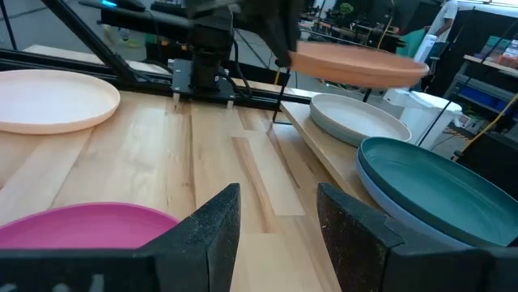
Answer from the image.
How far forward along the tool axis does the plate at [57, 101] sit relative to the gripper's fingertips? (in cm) Close to 29.0 cm.
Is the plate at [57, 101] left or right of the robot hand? Left, I think.
